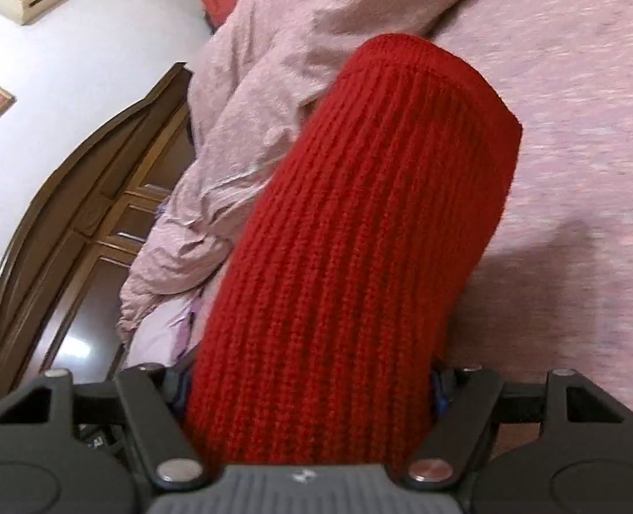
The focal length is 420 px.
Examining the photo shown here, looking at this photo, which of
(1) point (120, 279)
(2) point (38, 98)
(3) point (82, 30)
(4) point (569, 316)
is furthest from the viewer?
(3) point (82, 30)

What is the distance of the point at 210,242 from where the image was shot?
0.95 meters

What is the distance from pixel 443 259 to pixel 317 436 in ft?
0.19

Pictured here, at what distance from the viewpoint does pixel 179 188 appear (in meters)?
1.06

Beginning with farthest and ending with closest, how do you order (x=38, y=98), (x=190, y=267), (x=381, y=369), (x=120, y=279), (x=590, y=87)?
(x=38, y=98)
(x=120, y=279)
(x=190, y=267)
(x=590, y=87)
(x=381, y=369)

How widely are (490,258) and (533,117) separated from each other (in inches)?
5.02

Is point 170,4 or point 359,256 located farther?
point 170,4

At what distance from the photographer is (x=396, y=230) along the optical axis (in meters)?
0.11

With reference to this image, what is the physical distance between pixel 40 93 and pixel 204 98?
1011 millimetres

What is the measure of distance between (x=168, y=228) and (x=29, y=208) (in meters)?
0.80

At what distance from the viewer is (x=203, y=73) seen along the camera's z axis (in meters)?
1.24

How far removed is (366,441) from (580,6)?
391 mm

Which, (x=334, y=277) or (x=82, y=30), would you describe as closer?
(x=334, y=277)

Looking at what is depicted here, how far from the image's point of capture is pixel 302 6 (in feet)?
2.80

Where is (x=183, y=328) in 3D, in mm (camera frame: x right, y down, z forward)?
(-311, 170, 966)

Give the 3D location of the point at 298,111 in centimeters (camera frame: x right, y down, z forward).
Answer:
(-2.7, -22.1, 62.4)

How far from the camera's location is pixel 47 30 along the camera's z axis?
5.598 ft

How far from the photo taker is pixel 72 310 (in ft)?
4.17

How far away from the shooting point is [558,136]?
0.26 metres

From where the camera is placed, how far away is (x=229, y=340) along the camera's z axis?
9.4cm

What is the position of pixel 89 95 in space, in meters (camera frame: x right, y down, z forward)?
(-1.088, -0.770, 1.743)

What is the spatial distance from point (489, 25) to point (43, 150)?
175.8cm

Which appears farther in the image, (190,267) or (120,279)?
(120,279)
